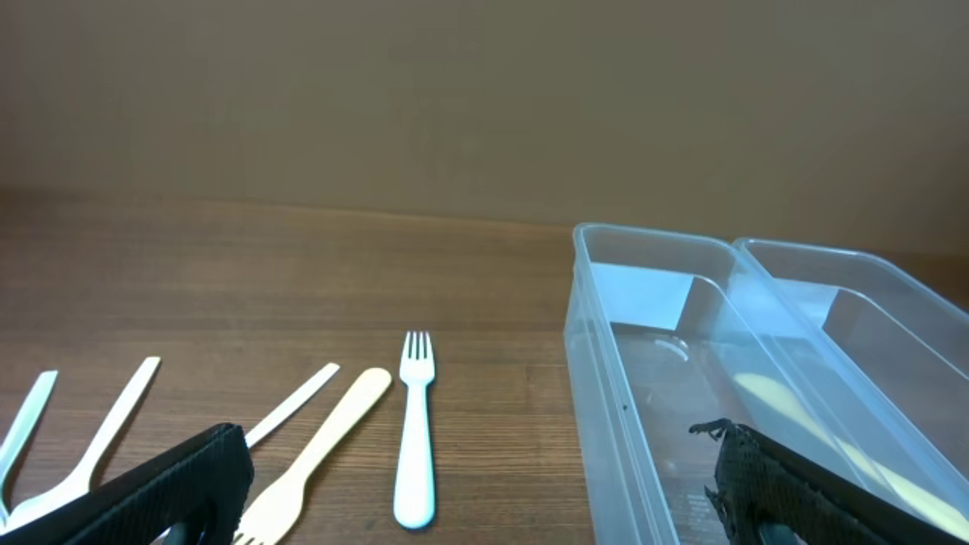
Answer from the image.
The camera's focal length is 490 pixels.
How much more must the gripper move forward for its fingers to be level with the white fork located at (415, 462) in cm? 14.2 centimeters.
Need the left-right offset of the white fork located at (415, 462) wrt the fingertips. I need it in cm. Left by 4.2 centimeters.
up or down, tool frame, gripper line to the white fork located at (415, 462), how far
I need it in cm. Down by 15.7 centimeters.
